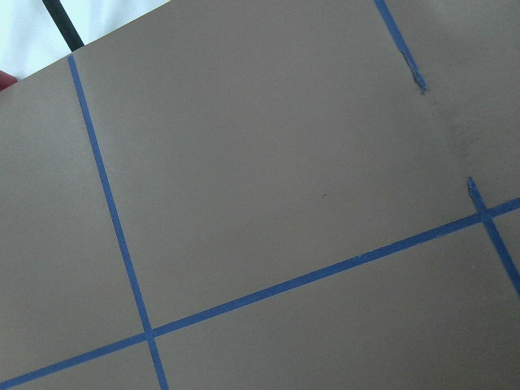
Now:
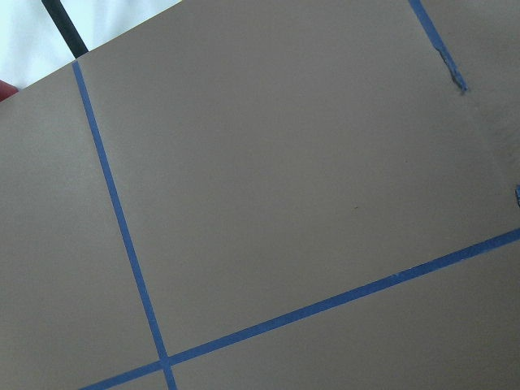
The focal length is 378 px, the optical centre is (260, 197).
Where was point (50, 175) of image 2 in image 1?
[46, 161]
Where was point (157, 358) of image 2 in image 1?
[141, 330]
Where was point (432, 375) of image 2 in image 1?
[388, 346]
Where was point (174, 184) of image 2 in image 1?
[160, 171]
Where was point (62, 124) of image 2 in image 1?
[57, 114]
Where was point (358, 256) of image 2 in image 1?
[326, 239]
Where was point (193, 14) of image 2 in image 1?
[182, 13]
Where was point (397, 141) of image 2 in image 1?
[364, 135]
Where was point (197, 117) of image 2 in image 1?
[183, 109]
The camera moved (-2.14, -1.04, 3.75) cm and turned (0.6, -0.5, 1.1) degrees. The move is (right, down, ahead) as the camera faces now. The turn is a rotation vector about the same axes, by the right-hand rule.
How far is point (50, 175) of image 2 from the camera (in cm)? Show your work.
In image 1: (46, 161)
Lens distortion: small
Corrected for the turn = (46, 161) rotated by (-0.6, 0.5, -1.1) degrees = (50, 169)
Parallax in y = 169 - 175 = -6 px, too small to triangulate
Depth ≈ 48.8 cm
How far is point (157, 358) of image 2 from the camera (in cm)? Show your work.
In image 1: (141, 330)
Lens distortion: small
Corrected for the turn = (141, 330) rotated by (-0.6, 0.5, -1.1) degrees = (147, 336)
Parallax in y = 336 - 358 = -22 px
Pixels from centre = 336 - 197 = 139 px
Depth = (focal length * move down - pixels from centre * move ahead) / parallax = (378 * (-1.04) - 139 * 3.75) / (-22) = (-393.12 - 521.25) / (-22) = -914.37 / (-22) = 41.6 cm
